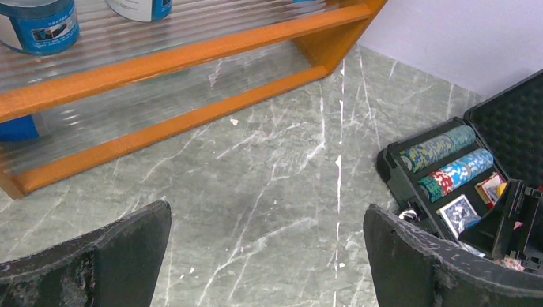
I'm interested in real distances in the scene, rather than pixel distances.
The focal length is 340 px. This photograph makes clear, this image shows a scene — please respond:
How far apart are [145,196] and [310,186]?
0.232m

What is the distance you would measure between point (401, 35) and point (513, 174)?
332 millimetres

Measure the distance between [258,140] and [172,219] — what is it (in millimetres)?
171

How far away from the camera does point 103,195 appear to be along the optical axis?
409mm

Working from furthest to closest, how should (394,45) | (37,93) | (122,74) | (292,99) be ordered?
(394,45) > (292,99) > (122,74) > (37,93)

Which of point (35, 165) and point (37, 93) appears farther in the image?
point (35, 165)

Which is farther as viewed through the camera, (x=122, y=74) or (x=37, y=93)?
(x=122, y=74)

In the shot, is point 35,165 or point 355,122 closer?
point 35,165

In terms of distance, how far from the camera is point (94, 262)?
0.088m

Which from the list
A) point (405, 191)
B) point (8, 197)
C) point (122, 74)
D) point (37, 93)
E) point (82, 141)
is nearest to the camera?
point (37, 93)

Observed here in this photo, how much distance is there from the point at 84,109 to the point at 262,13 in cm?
25.8

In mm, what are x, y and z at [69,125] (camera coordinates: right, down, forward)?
(-252, -35, 430)

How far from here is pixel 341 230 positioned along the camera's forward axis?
495mm

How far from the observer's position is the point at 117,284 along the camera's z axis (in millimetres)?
100

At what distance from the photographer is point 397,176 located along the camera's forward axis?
1.719 ft

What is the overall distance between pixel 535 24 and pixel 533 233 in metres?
0.454

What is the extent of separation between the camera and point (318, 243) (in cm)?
47.3

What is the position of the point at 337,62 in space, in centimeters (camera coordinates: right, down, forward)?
(11.0, -15.1, 57.4)

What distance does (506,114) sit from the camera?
0.608 metres

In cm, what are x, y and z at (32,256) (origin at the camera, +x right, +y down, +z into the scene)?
(-6.1, 2.7, 8.7)

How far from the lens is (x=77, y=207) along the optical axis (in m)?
0.393

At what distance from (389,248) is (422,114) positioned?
626mm

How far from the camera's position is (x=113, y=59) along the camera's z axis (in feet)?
1.059
